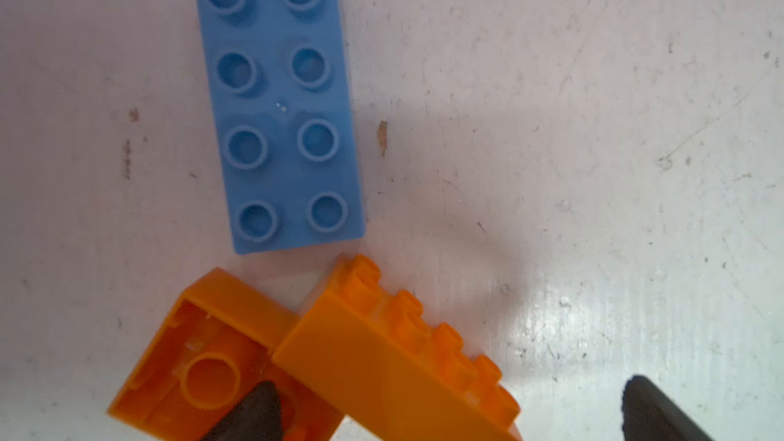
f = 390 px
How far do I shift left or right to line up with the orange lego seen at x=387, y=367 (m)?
left 0.014
